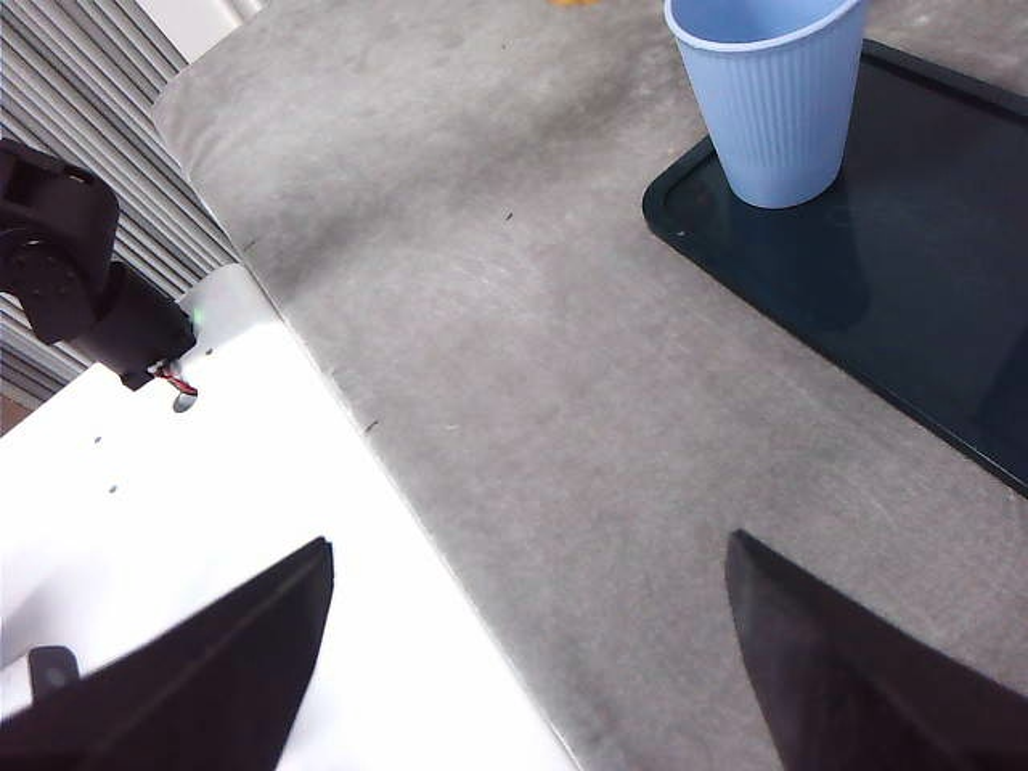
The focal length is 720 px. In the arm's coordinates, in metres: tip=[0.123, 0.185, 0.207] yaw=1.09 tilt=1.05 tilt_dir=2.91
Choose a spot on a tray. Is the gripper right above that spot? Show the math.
Tray: at (897, 273)
Where the gripper would land: (730, 749)
Gap right in the image ≈ 0.106 m
Gap up in the image ≈ 0.187 m
Image right, in the arm's axes = (cos(yaw), sin(yaw)) = (cos(1.09), sin(1.09)) = (0.462, 0.887)
Image up, in the arm's axes = (-sin(yaw), cos(yaw)) = (-0.887, 0.462)
Move = gap right × image right + gap up × image up = 0.106 × (0.462, 0.887) + 0.187 × (-0.887, 0.462) = (-0.117, 0.180) m
New position = tip + move = (0.123, 0.185) + (-0.117, 0.180) = (0.006, 0.365) m
Length of the move = √((-0.117)² + 0.180²) = 0.215 m
Lined up (within 0.02 m)? 0.215 ≥ 0.02, so no
